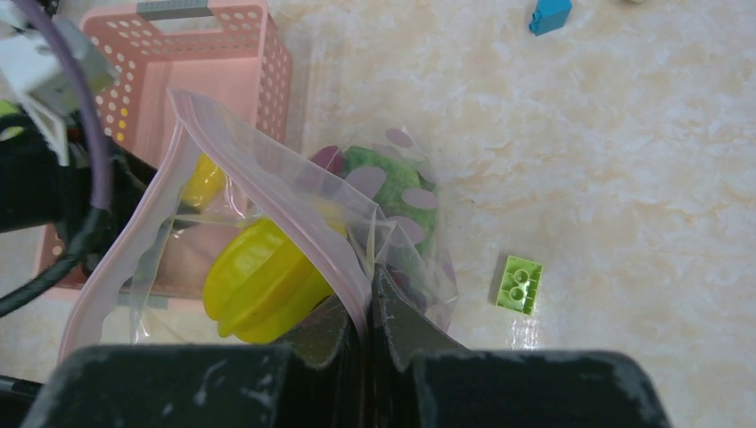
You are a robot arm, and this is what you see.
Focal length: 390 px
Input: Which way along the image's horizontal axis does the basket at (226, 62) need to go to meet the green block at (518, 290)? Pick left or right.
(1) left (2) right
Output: 2
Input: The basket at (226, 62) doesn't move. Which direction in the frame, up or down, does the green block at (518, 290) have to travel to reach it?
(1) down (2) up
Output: 2
